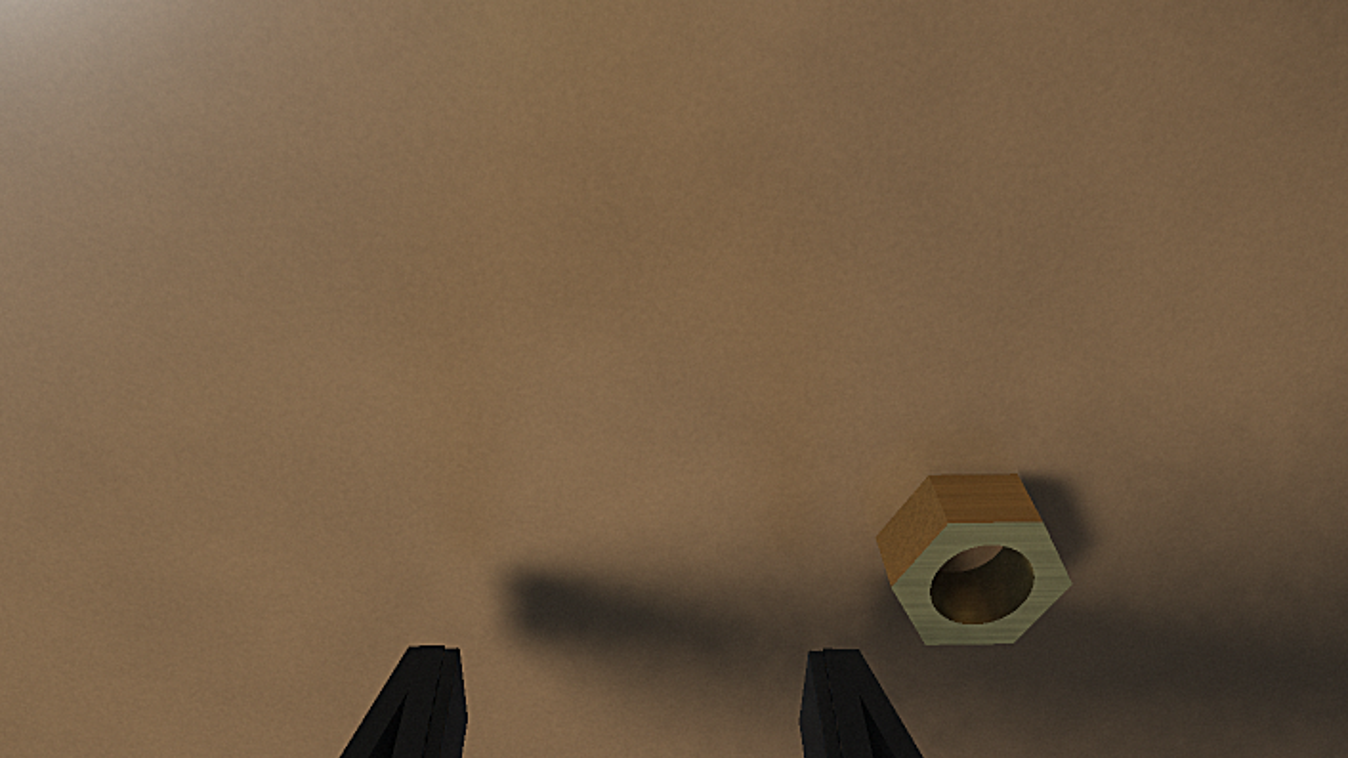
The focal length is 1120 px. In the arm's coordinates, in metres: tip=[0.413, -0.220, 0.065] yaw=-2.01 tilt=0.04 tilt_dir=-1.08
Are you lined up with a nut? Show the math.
Nut: pixel (984, 589)
Going straight down, the gripper lands at: (632, 595)
Error right in the image ≈ 0.045 m
Error up in the image ≈ 0.005 m
Image right, in the arm's axes = (cos(yaw), sin(yaw)) = (cos(-2.01), sin(-2.01)) = (-0.425, -0.905)
Image up, in the arm's axes = (-sin(yaw), cos(yaw)) = (0.905, -0.425)
Move = error right × image right + error up × image up = 0.045 × (-0.425, -0.905) + 0.005 × (0.905, -0.425) = (-0.015, -0.043) m
New position = tip + move = (0.413, -0.220) + (-0.015, -0.043) = (0.398, -0.263) m
Distance to move = √((-0.015)² + (-0.043)²) = 0.046 m
Lined up (within 0.02 m)? 0.046 ≥ 0.02, so no
